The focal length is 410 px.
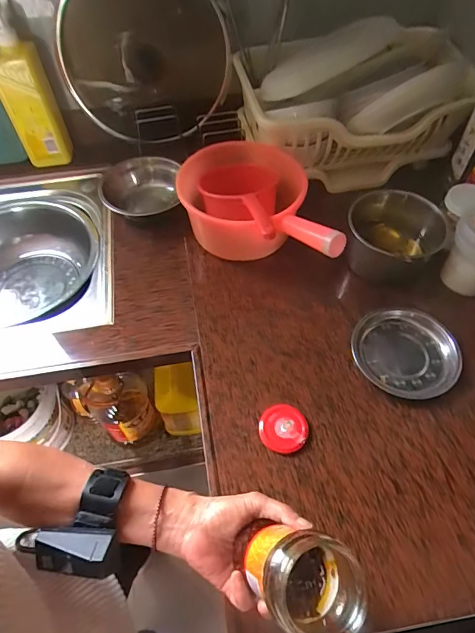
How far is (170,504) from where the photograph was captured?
0.374 meters

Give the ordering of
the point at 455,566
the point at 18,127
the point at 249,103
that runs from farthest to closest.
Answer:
the point at 249,103 > the point at 18,127 > the point at 455,566

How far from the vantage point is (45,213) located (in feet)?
2.798

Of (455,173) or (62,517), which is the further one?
(455,173)

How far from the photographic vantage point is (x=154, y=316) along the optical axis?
665 millimetres

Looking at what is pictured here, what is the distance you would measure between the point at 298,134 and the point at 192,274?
29.9cm

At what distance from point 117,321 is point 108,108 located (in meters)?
0.491

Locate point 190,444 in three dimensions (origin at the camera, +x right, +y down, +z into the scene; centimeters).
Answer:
(-14.8, 40.4, 127.9)

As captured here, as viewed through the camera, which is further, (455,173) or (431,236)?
(455,173)

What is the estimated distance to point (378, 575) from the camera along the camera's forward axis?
457mm

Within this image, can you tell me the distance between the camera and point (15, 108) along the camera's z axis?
2.504 ft

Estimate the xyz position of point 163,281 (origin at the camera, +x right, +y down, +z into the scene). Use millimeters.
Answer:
(-126, -59, 703)

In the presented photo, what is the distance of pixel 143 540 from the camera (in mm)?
365

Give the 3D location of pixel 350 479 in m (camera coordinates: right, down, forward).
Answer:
(0.141, 0.204, 0.508)

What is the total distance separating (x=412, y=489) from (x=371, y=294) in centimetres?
34.9

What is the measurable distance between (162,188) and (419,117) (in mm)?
484

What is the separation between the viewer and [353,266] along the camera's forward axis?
2.379 feet

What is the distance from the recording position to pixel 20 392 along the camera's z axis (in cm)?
125.3

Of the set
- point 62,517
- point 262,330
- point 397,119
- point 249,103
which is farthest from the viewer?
point 249,103

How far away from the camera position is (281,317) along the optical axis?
25.56 inches

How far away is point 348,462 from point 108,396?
0.715 meters

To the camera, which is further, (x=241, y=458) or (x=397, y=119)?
(x=397, y=119)

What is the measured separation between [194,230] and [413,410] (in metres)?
0.436
